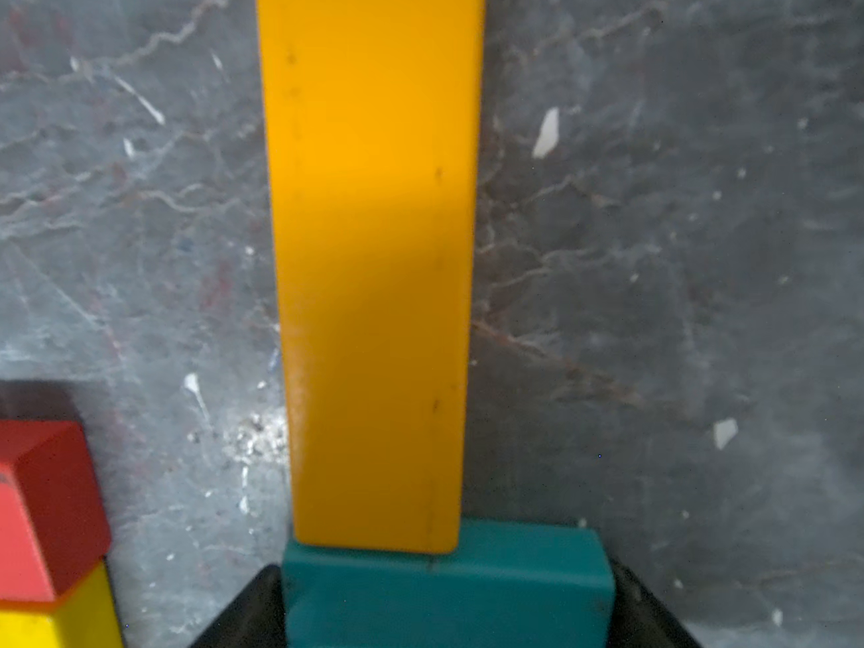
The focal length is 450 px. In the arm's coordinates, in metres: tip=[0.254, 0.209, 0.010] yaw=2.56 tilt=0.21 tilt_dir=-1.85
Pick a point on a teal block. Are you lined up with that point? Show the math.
Teal block: at (445, 607)
Going straight down, the gripper lands at: (460, 585)
Gap right in the image: about -0.002 m
Gap up in the image: about 0.008 m (measured in the arm's xy plane; from this camera angle, the point appears below the landing spot)
Image right, in the arm's axes = (cos(yaw), sin(yaw)) = (cos(2.56), sin(2.56)) = (-0.836, 0.549)
Image up, in the arm's axes = (-sin(yaw), cos(yaw)) = (-0.549, -0.836)
Move = gap right * image right + gap up * image up = -0.002 * (-0.836, 0.549) + 0.008 * (-0.549, -0.836) = (-0.003, -0.008) m
New position = tip + move = (0.254, 0.209) + (-0.003, -0.008) = (0.251, 0.201) m
Length of the move = sqrt((-0.003)^2 + (-0.008)^2) = 0.009 m
Lined up (within 0.02 m)? 0.009 < 0.02, so yes
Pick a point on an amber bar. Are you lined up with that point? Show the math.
Amber bar: at (369, 243)
Going straight down, the gripper lands at: (460, 585)
Gap right in the image: about -0.013 m
Gap up in the image: about 0.069 m
Image right, in the arm's axes = (cos(yaw), sin(yaw)) = (cos(2.56), sin(2.56)) = (-0.836, 0.549)
Image up, in the arm's axes = (-sin(yaw), cos(yaw)) = (-0.549, -0.836)
Move = gap right * image right + gap up * image up = -0.013 * (-0.836, 0.549) + 0.069 * (-0.549, -0.836) = (-0.027, -0.065) m
New position = tip + move = (0.254, 0.209) + (-0.027, -0.065) = (0.227, 0.144) m
Length of the move = sqrt((-0.027)^2 + (-0.065)^2) = 0.070 m
Lined up (within 0.02 m)? 0.070 >= 0.02, so no
